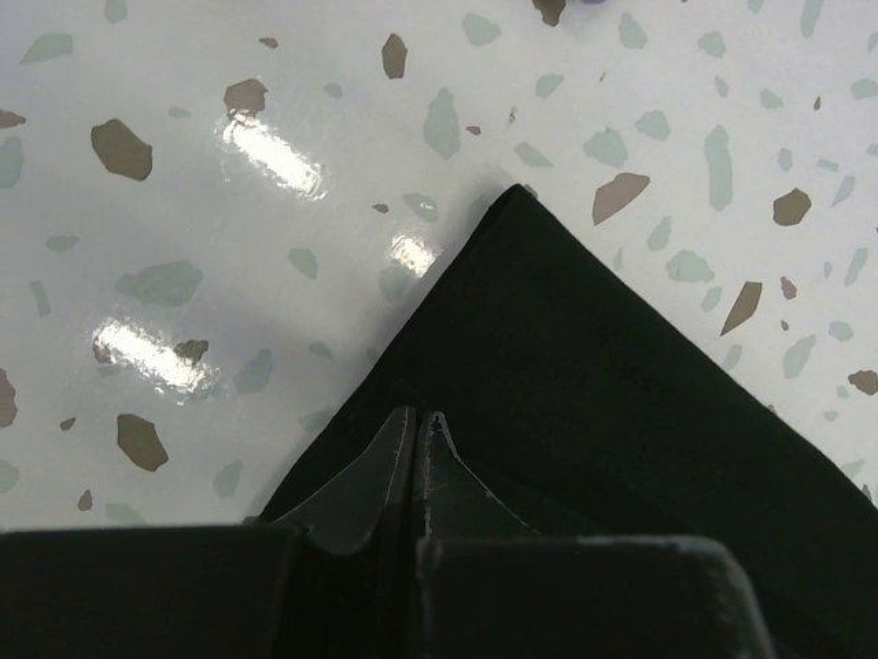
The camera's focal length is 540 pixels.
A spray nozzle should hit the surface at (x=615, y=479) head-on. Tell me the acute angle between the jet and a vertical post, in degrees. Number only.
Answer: 2
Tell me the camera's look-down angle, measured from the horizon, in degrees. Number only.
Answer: 75
